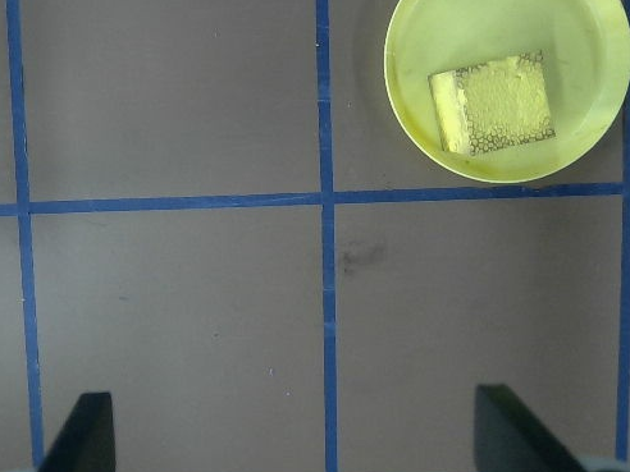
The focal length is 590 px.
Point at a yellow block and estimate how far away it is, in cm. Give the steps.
Location: (493, 102)
Opposite edges: (436, 118), (546, 94)
Span in pixels = sqrt((546 - 436)^2 + (118 - 94)^2) = 113 px
True span ≈ 7.8 cm
Distance from the camera = focal length * true span / span in pixels = 590 * 7.8 / 113 = 40.7 cm
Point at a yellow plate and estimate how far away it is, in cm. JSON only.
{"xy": [434, 15], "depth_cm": 45.2}
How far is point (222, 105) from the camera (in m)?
0.46
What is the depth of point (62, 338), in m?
0.48
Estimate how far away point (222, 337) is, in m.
0.48
